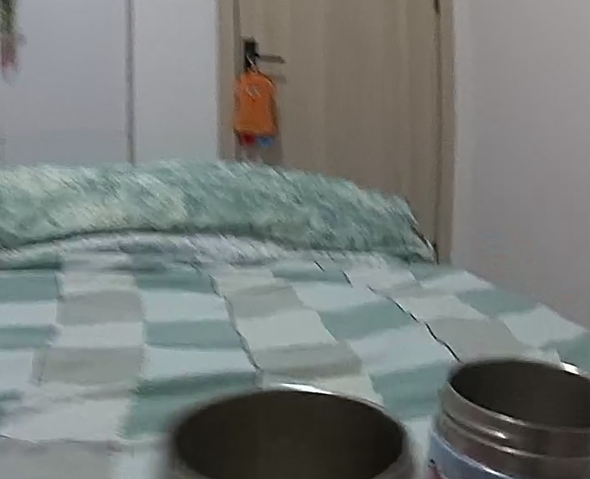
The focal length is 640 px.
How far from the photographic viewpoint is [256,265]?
3.064 ft

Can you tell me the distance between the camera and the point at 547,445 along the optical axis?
0.191 meters

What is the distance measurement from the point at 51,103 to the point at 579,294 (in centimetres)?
174.8

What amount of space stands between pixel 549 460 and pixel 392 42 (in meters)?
2.272

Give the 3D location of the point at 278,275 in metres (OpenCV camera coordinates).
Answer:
(-0.022, 0.049, 0.875)

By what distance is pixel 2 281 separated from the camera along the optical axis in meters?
0.808

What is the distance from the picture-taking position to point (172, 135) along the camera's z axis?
2.095m

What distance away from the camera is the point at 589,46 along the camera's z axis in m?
1.727

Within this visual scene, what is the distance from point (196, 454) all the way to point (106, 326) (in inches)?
19.59

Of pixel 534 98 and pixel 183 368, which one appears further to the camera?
pixel 534 98

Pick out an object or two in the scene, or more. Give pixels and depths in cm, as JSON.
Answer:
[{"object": "bed", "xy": [90, 336], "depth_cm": 61.4}, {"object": "blue cup", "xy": [532, 474], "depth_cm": 19.1}]

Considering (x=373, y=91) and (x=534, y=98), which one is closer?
(x=534, y=98)

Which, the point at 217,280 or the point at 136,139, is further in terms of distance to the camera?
the point at 136,139

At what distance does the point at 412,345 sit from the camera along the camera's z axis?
0.610 meters

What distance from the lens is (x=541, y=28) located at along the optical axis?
6.326 feet

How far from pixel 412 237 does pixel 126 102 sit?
4.076 ft

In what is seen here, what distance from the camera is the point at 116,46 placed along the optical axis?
200.2cm

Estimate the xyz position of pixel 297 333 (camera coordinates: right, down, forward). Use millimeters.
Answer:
(3, 96, 659)
